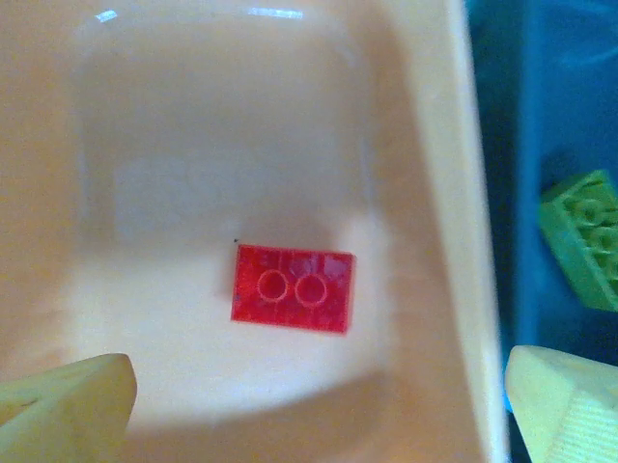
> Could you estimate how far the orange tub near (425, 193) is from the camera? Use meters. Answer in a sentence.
Along the camera's viewing axis, the orange tub near (425, 193) is 0.15 meters out.
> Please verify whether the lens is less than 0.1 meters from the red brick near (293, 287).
nope
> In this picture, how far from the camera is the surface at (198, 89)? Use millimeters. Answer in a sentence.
The distance between the lens and the surface at (198, 89) is 170 millimeters.
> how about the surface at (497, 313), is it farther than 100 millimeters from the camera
yep
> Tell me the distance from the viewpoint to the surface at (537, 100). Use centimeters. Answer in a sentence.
From the lens, the surface at (537, 100) is about 13 centimeters away.
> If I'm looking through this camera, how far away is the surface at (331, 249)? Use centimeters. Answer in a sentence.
The surface at (331, 249) appears at a camera distance of 18 centimeters.
